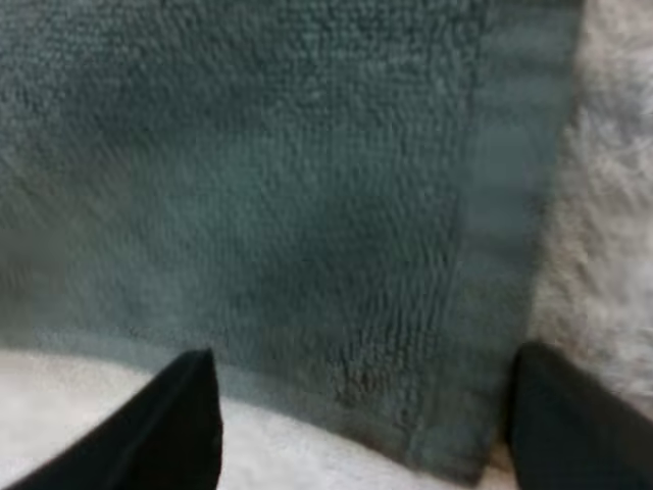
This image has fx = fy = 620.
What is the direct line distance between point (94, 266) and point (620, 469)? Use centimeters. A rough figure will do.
About 12 centimeters.

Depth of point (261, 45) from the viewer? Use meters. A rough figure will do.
About 0.11 meters.

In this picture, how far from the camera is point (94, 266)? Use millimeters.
About 146 millimeters.

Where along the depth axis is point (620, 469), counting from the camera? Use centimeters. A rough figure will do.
About 7 centimeters.

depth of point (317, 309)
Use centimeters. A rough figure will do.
About 12 centimeters.

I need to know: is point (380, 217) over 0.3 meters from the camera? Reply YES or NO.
NO.

